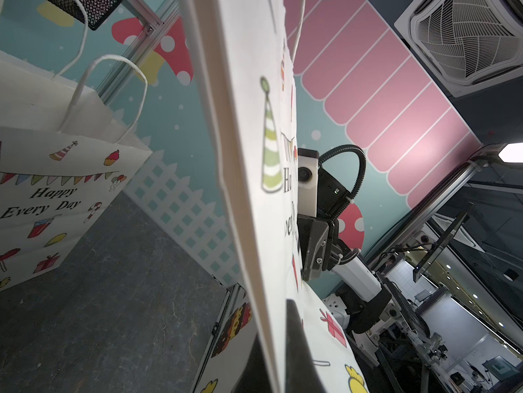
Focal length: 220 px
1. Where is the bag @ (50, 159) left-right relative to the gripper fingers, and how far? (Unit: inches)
9.7 in left
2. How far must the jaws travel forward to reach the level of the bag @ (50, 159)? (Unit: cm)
16.4 cm
